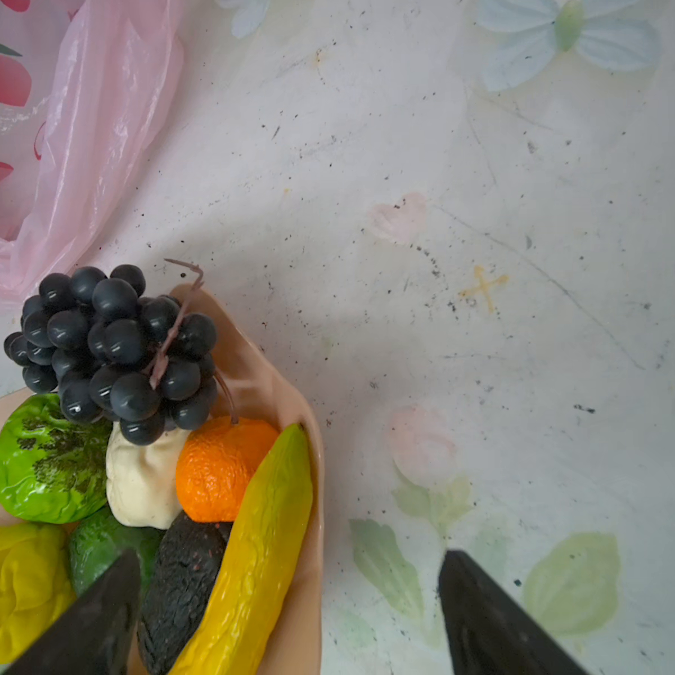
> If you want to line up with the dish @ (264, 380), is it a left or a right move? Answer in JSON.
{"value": "left"}
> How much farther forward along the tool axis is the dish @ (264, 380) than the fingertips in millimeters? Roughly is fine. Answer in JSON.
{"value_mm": 113}
